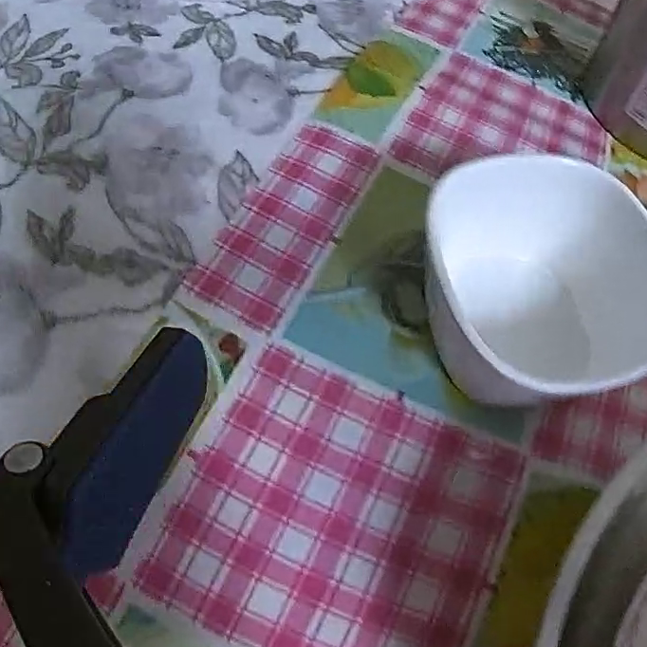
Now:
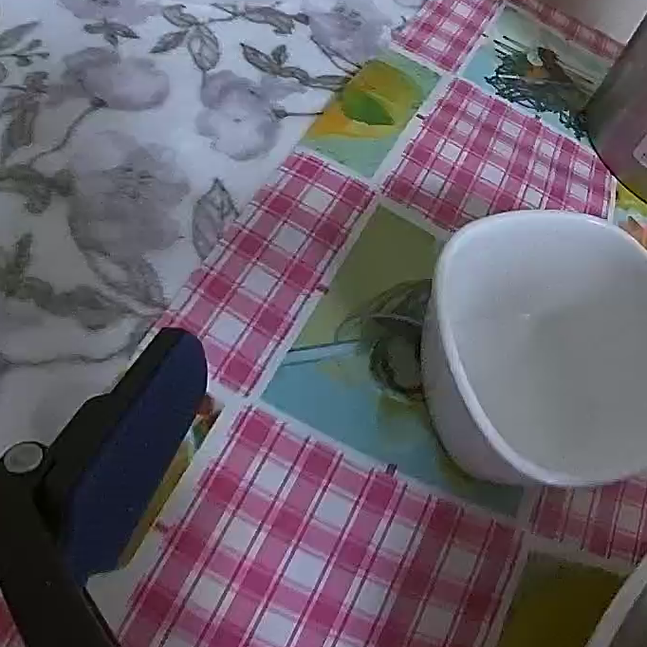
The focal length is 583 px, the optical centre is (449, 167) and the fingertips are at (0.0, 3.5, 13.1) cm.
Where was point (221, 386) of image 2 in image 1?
[246, 327]
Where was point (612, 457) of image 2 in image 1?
[603, 373]
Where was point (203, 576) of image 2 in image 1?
[229, 497]
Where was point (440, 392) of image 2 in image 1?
[441, 325]
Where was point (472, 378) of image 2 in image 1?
[469, 310]
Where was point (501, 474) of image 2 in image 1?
[501, 397]
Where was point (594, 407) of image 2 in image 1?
[590, 339]
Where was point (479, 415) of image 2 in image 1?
[478, 343]
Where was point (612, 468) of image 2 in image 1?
[596, 380]
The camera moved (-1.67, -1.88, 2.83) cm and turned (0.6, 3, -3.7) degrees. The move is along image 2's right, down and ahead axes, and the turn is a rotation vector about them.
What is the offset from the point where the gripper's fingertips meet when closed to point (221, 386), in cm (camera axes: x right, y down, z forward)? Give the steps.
Match in image 1: (246, 327)
Lens distortion: too large to triangulate
Depth ≈ 20.1 cm
Right of the camera ≈ -8.8 cm
Down from the camera ≈ 8.4 cm
From the fingertips = (right, down, depth) - fingertips = (-8.8, 8.4, 20.1) - (0.0, 3.5, 13.1) = (-8.8, 4.9, 7.0) cm
Is that point where the fingertips would close? no
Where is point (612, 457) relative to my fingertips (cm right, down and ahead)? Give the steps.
Match in image 1: (603, 373)
Lens distortion: too large to triangulate
Depth ≈ 18.8 cm
Right of the camera ≈ 6.0 cm
Down from the camera ≈ 10.6 cm
From the fingertips = (right, down, depth) - fingertips = (6.0, 10.6, 18.8) - (0.0, 3.5, 13.1) = (6.0, 7.1, 5.7) cm
Is that point where the fingertips would close? no
